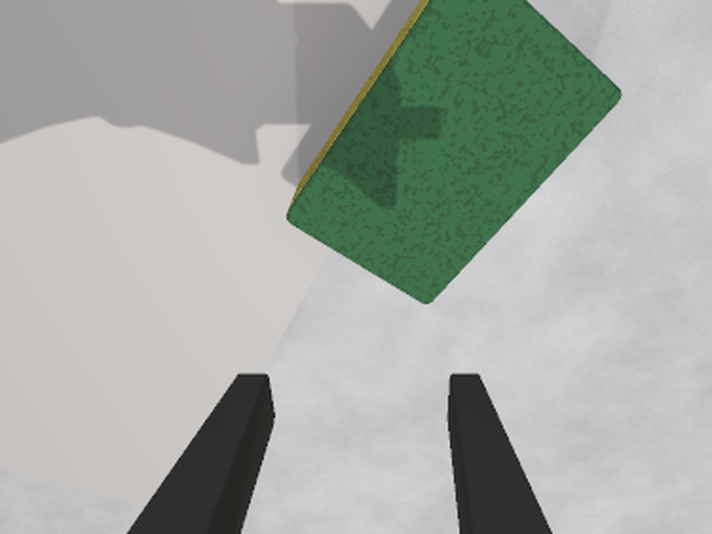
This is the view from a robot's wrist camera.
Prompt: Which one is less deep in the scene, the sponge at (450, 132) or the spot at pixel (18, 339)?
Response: The sponge at (450, 132)

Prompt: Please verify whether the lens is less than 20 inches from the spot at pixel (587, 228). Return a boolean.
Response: True

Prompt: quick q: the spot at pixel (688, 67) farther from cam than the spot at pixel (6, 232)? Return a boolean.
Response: False

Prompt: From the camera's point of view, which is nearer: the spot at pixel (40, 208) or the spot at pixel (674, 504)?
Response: The spot at pixel (40, 208)

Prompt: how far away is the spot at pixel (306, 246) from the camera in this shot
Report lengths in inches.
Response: 9.7 inches

